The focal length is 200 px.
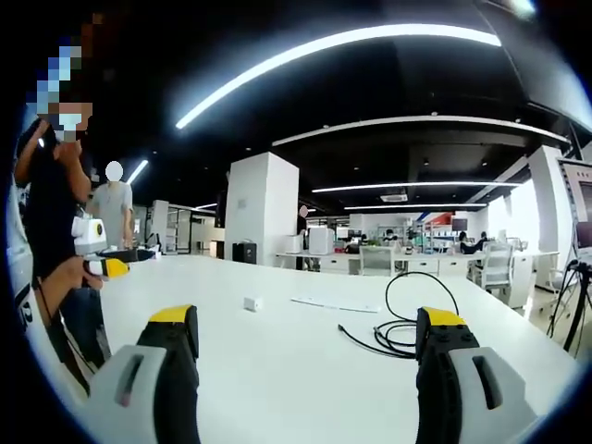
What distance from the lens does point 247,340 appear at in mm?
342

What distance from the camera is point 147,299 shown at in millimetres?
439

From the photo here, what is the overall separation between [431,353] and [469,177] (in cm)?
591.2

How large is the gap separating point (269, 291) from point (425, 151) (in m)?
3.952

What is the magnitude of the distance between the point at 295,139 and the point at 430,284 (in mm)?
3153

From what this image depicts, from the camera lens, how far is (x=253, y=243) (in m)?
3.223

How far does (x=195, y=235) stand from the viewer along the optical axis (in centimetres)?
528.9

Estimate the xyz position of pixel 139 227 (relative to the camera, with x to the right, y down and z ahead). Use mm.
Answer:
(-6003, 25, 5047)

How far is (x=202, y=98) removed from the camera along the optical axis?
80.02 inches

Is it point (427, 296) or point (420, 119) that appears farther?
point (420, 119)

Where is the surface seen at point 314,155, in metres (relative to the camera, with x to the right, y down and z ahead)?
(0.167, -1.500, 3.961)

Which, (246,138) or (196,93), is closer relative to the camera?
(196,93)

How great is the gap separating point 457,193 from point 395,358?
665.5 cm

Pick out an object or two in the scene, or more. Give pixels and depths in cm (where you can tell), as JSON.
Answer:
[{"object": "small white charger adapter", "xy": [250, 304], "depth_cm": 52.0}, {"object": "thin black Type-C cable", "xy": [400, 326]}, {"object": "white desk", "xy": [277, 370], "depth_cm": 25.0}]

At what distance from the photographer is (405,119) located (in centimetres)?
231.2

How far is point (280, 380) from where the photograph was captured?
0.222 m

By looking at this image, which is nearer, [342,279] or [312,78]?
[342,279]

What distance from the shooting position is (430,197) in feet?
17.293
